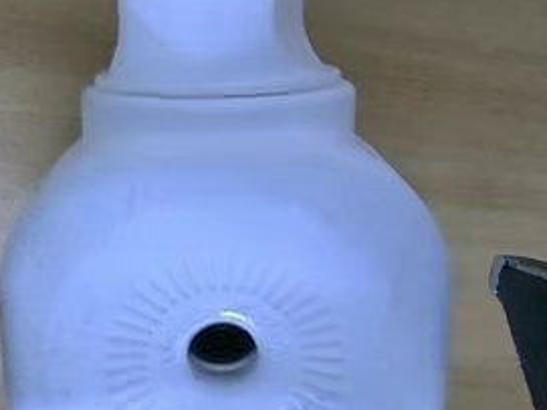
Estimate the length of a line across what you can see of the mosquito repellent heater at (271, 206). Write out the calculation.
True size ≈ 4.6 cm
Opposite edges: (33, 206), (424, 206)
Size in the image = 424 - 33 = 391 px
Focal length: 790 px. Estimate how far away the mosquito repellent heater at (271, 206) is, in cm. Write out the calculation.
Depth = focal length * true size / size in the image = 790 * 4.6 / 391 = 9.3 cm
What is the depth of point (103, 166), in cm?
9.0
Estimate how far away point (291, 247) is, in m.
0.09
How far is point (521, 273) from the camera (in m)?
0.10
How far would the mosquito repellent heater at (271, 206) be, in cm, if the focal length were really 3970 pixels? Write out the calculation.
Depth = focal length * true size / size in the image = 3970 * 4.6 / 391 = 46.7 cm
